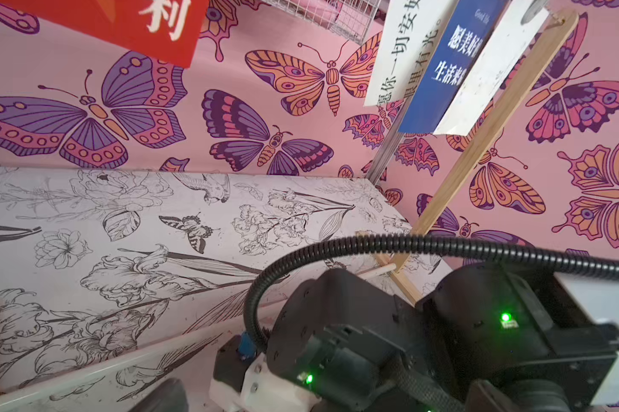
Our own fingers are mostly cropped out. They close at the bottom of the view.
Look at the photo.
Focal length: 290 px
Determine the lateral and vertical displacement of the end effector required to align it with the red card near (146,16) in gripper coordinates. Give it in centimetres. Aligning the claw with the red card near (146,16) in the gripper's own frame takes 8.2 centimetres to the left and 11.1 centimetres up.
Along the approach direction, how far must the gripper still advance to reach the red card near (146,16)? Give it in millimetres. 95 millimetres forward.
